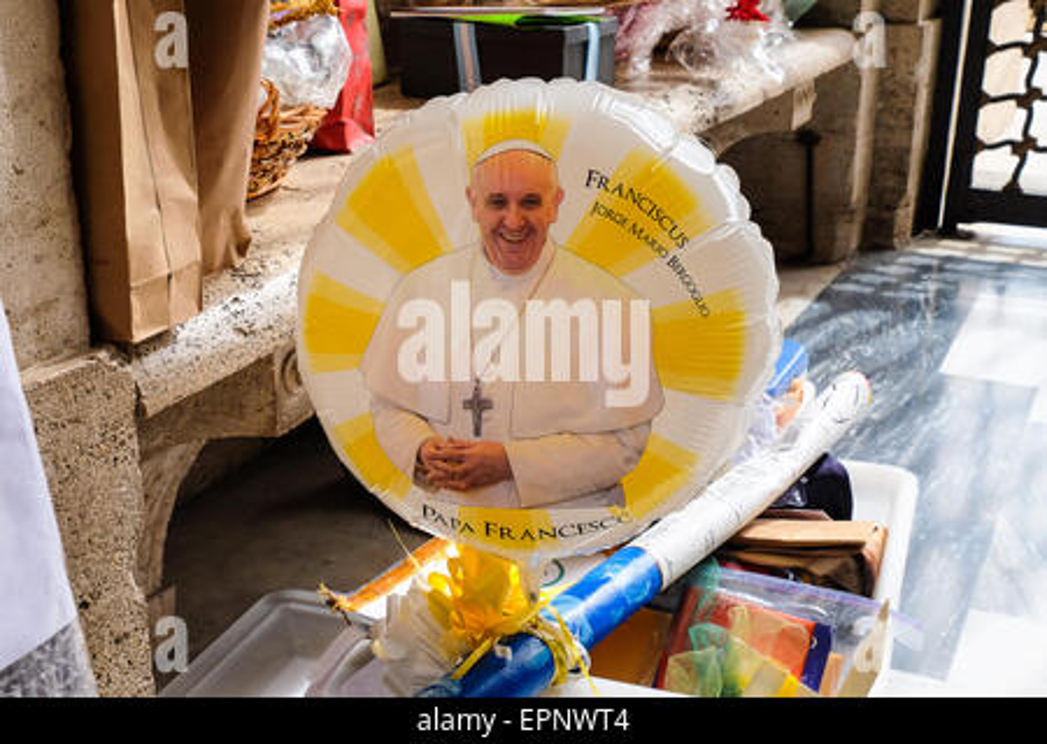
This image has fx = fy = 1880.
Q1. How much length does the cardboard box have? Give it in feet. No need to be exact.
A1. approximately 1 ft

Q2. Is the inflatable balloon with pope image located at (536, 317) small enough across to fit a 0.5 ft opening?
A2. no

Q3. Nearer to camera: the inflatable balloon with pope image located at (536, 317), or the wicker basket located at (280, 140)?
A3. the inflatable balloon with pope image

